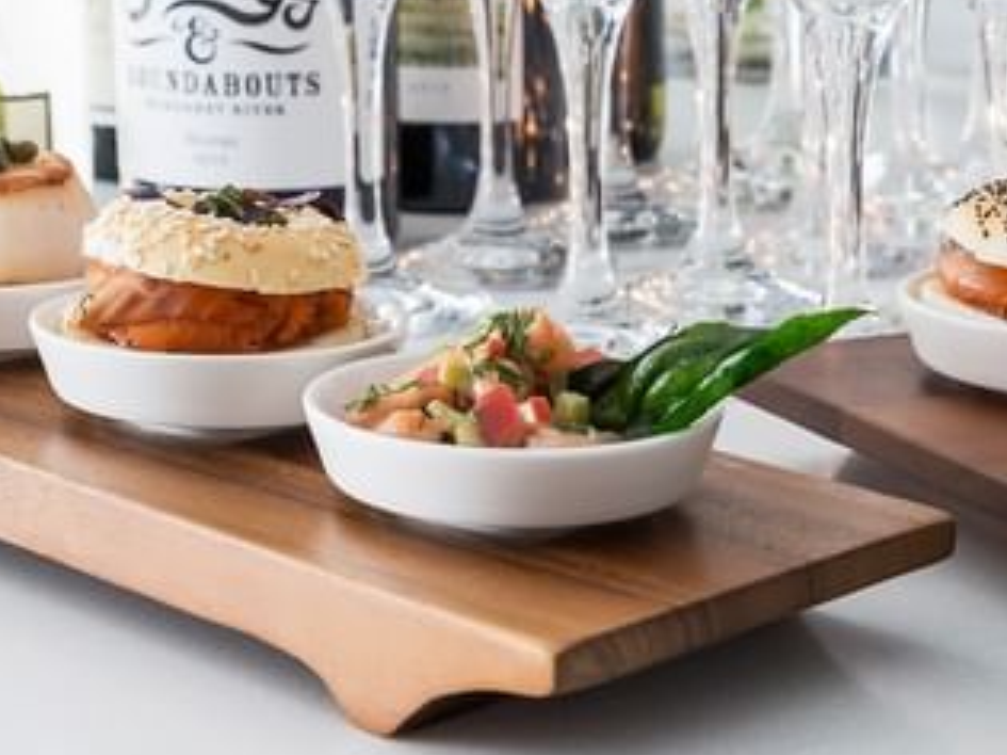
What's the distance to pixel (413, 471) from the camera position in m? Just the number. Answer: 0.893
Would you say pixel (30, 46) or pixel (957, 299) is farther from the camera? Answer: pixel (30, 46)
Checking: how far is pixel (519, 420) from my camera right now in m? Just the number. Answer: 0.906
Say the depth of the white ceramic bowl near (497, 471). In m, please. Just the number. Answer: 0.886
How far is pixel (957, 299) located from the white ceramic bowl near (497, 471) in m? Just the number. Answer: 0.173
